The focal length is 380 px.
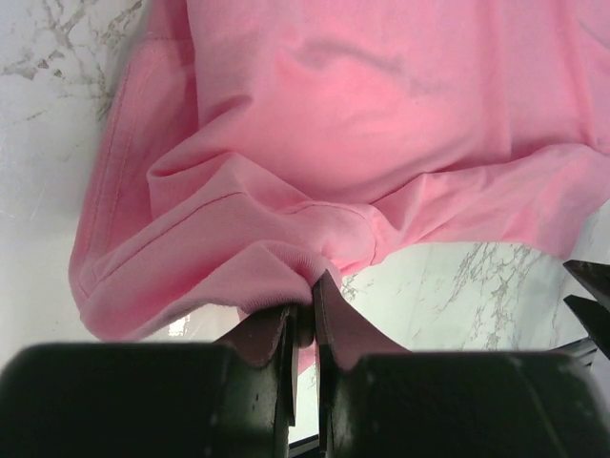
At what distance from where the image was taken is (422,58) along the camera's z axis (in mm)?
255

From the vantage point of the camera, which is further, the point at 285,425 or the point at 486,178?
the point at 486,178

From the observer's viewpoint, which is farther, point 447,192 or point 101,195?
point 447,192

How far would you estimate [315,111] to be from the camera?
0.720 ft

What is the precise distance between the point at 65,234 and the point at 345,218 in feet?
0.49

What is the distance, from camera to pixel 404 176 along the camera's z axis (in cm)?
27.7

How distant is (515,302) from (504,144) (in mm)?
219

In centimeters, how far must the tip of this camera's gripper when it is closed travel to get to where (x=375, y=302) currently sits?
16.5

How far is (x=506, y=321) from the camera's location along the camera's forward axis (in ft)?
1.47

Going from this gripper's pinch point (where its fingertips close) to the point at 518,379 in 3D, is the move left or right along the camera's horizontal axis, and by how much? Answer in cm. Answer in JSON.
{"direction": "right", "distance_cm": 1.9}

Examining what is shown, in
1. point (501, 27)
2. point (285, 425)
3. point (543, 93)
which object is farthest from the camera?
point (543, 93)

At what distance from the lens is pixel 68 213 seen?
0.17 meters

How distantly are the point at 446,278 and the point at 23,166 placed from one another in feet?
1.06

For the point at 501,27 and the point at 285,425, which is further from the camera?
the point at 501,27

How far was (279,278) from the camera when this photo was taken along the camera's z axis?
0.384 ft

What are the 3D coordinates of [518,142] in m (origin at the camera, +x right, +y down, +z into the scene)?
(0.195, -0.082, 0.346)

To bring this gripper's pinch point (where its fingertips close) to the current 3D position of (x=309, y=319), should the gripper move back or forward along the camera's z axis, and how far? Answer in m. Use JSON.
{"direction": "back", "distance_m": 0.034}

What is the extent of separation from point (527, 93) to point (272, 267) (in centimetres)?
33.0

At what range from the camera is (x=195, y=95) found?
182 millimetres

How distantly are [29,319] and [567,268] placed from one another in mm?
518

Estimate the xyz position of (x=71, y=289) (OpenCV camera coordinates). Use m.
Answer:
(-0.106, 0.026, 0.164)

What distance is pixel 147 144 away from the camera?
0.18 meters

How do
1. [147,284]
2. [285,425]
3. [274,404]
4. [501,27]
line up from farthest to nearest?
[501,27] → [147,284] → [285,425] → [274,404]

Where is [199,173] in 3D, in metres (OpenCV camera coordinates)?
(-0.054, -0.028, 0.181)

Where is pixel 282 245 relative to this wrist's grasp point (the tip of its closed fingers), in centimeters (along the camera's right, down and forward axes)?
(-0.8, -1.3, -1.3)

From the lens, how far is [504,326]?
452 mm

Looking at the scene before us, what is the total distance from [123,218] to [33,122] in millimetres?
52
